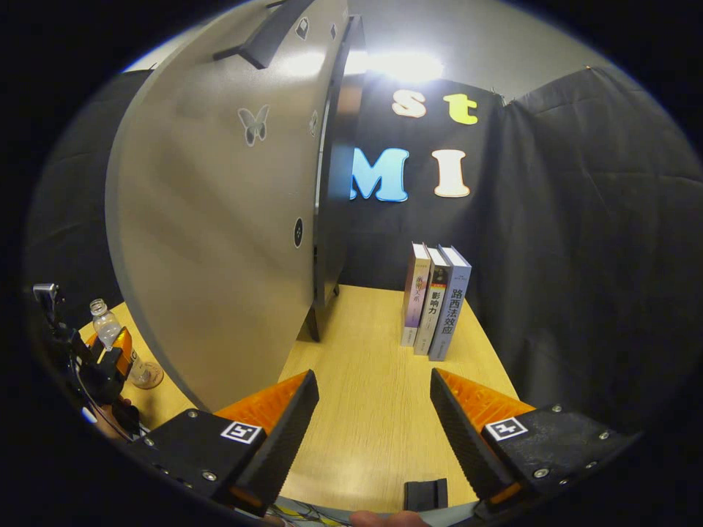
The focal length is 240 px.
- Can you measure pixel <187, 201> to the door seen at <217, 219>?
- 3.4 cm
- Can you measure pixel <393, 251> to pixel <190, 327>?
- 92.0 cm
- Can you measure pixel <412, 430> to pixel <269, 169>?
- 46.0 cm
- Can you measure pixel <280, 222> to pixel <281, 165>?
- 7.2 cm
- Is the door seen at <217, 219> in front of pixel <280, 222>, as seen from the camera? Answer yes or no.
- Yes
